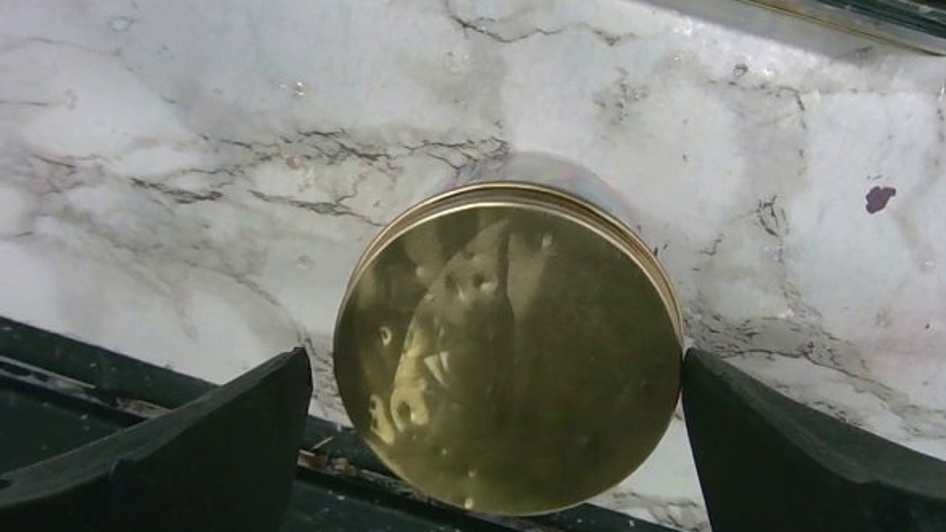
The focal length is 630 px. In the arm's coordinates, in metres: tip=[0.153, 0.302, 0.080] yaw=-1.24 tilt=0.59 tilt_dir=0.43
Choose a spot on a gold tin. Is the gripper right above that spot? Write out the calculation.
Gold tin: pixel (508, 328)
Where the gripper would land: (494, 368)
Offset right in the image ≈ 0.004 m
Offset up in the image ≈ 0.011 m
Image right, in the arm's axes = (cos(yaw), sin(yaw)) = (cos(-1.24), sin(-1.24)) = (0.325, -0.946)
Image up, in the arm's axes = (-sin(yaw), cos(yaw)) = (0.946, 0.325)
Move = offset right × image right + offset up × image up = 0.004 × (0.325, -0.946) + 0.011 × (0.946, 0.325) = (0.012, 0.000) m
Goal = tip + move = (0.153, 0.302) + (0.012, 0.000) = (0.165, 0.302) m
Length of the move = √(0.012² + 0.000²) = 0.012 m
Lined up (within 0.02 m)? 0.012 < 0.02, so yes
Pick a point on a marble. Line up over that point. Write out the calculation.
Marble: pixel (244, 76)
Where the gripper would land: (494, 368)
Offset right in the image ≈ -0.083 m
Offset up in the image ≈ 0.071 m
Image right, in the arm's axes = (cos(yaw), sin(yaw)) = (cos(-1.24), sin(-1.24)) = (0.325, -0.946)
Image up, in the arm's axes = (-sin(yaw), cos(yaw)) = (0.946, 0.325)
Move = offset right × image right + offset up × image up = -0.083 × (0.325, -0.946) + 0.071 × (0.946, 0.325) = (0.040, 0.102) m
Goal = tip + move = (0.153, 0.302) + (0.040, 0.102) = (0.193, 0.404) m
Length of the move = √(0.040² + 0.102²) = 0.110 m
Lined up before moving (within 0.02 m)? 0.110 ≥ 0.02, so no
